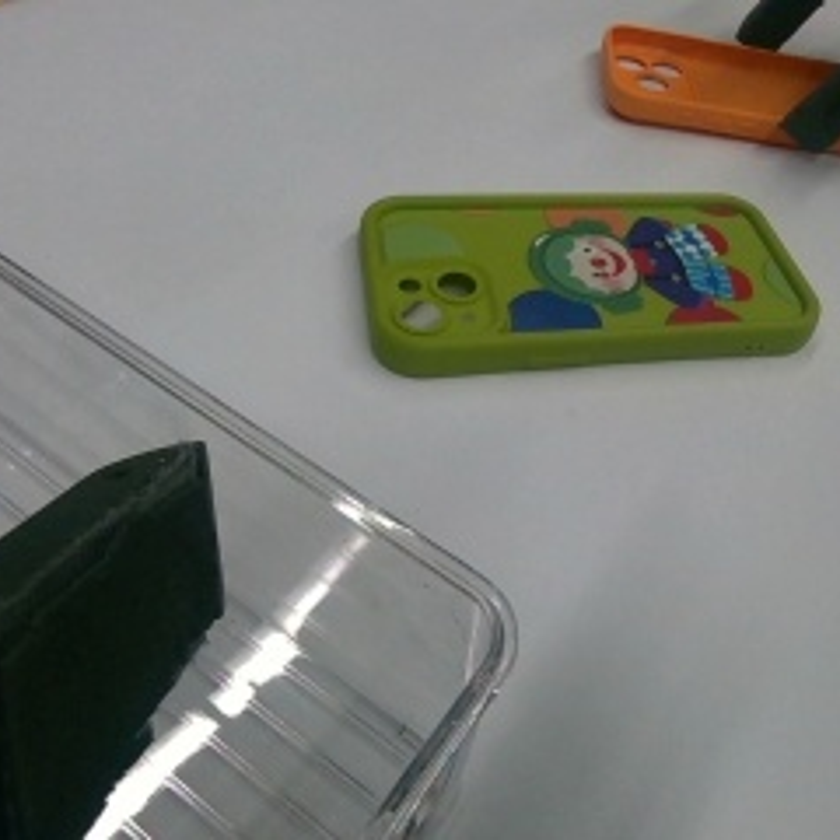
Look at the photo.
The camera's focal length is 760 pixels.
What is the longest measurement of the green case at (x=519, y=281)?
Maybe 15.0 cm.
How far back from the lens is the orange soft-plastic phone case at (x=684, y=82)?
I'd estimate 36.9 cm.
